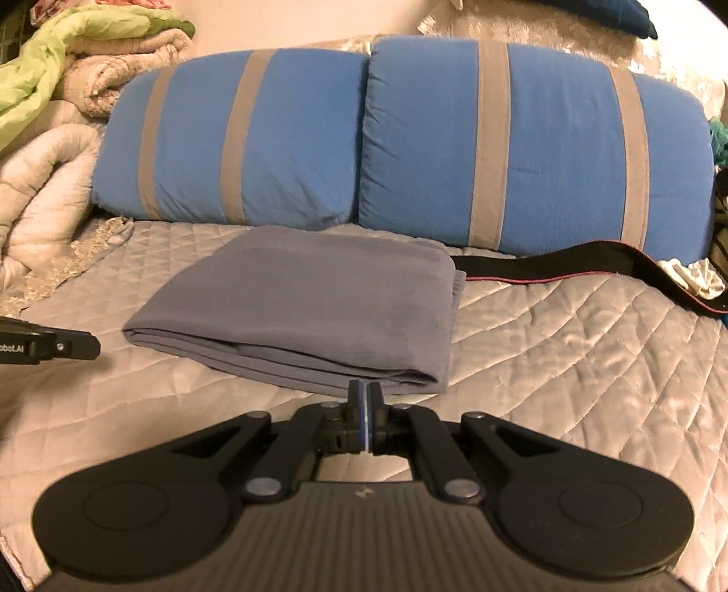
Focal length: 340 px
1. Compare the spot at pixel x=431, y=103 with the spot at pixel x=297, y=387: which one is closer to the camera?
The spot at pixel x=297, y=387.
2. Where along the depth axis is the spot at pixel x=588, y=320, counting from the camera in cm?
Somewhere near 29.9 centimetres.
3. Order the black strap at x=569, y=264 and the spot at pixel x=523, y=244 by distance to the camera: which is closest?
Should be the black strap at x=569, y=264.
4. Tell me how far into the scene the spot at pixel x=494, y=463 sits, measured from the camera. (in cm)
I'd estimate 6.4 centimetres.
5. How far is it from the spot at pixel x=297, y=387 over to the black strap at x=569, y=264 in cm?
It's about 34.2 centimetres.
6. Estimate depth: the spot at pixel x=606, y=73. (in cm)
Approximately 30.7 centimetres.
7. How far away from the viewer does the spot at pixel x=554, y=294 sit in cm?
I'd estimate 34.2 centimetres.
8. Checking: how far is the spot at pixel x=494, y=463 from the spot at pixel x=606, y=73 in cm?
Straight line: 56.1 centimetres.
